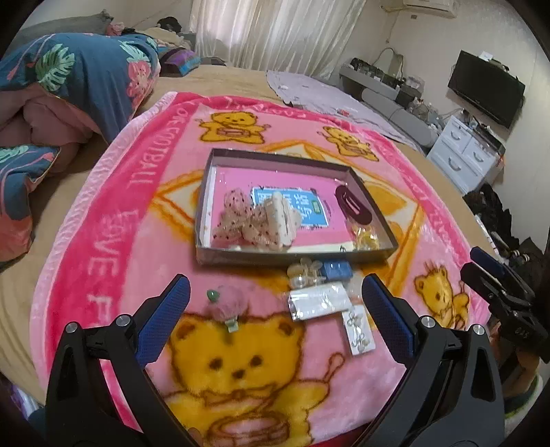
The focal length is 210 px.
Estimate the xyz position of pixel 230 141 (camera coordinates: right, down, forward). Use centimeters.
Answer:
(-10.2, -18.2, 46.9)

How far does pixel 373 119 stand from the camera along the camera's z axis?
100.0 cm

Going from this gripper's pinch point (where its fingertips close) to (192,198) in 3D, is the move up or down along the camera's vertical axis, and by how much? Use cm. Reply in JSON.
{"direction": "up", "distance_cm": 6.9}

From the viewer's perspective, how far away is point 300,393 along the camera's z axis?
164 millimetres

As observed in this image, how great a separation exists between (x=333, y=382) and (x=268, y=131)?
578mm

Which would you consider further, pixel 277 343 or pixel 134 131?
pixel 134 131

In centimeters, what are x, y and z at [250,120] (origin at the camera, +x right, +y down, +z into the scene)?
(-7.0, -29.5, 58.4)

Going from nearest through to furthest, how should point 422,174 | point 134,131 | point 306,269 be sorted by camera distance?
point 306,269
point 134,131
point 422,174

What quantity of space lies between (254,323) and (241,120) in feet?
1.781

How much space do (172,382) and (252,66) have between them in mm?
2881

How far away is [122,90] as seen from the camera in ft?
1.042

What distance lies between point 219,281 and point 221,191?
0.166 m

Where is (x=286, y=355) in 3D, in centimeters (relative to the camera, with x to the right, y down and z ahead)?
(1.3, 14.5, 19.1)

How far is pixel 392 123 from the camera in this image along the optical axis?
5.491 ft

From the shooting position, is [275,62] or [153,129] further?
[275,62]

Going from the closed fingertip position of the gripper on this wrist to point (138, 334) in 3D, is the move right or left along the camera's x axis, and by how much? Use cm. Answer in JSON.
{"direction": "left", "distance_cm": 5.0}

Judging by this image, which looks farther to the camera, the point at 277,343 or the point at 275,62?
the point at 275,62

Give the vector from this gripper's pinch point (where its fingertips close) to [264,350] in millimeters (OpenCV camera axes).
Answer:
(-10, 103, 61)

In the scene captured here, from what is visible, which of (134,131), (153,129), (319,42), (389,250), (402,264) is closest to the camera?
(389,250)

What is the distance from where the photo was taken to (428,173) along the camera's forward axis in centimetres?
71.3

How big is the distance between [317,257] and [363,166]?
15.92 inches

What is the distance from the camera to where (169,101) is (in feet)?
1.735

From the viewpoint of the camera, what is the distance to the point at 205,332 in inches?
7.50

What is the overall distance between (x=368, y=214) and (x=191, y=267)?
28.5 cm

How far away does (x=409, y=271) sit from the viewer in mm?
320

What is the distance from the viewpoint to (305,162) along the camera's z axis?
1.404 ft

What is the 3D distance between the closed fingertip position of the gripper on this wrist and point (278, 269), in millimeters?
144
